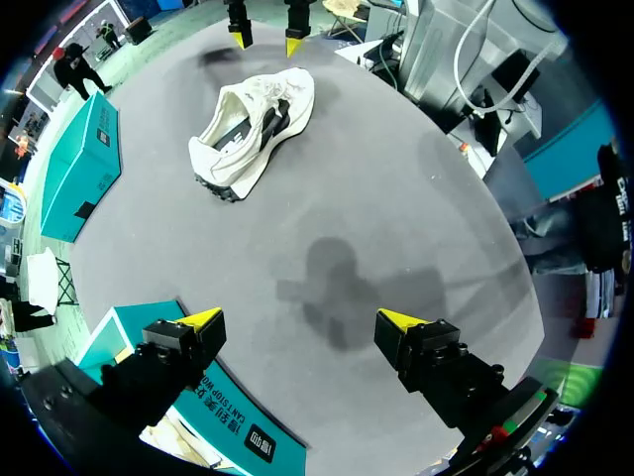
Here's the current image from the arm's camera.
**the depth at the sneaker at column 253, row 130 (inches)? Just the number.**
9.9

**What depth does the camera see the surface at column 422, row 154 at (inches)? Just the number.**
13.0

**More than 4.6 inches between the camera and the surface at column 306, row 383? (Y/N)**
Y

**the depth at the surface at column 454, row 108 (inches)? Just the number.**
21.3

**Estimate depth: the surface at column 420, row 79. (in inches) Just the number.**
19.4

